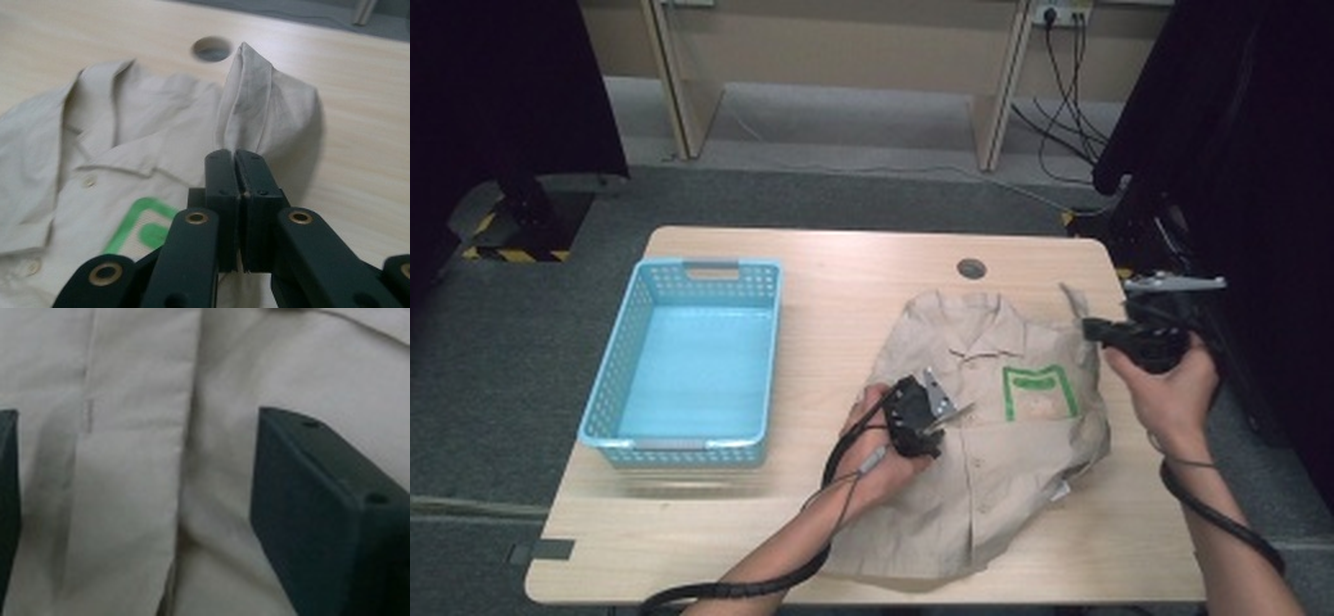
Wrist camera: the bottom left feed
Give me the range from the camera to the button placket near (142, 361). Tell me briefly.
It's 4.3 inches away.
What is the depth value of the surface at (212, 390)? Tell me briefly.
4.4 inches from the camera.
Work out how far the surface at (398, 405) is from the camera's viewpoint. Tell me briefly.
That's 4.2 inches.
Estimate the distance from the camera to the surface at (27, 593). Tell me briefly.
Estimated at 3.8 inches.
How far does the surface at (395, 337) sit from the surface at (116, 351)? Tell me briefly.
Just about 2.1 inches.
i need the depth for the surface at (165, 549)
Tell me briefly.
Maybe 3.8 inches.
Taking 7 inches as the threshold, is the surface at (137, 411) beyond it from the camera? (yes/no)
No.
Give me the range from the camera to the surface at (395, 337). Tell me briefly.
The depth is 4.4 inches.
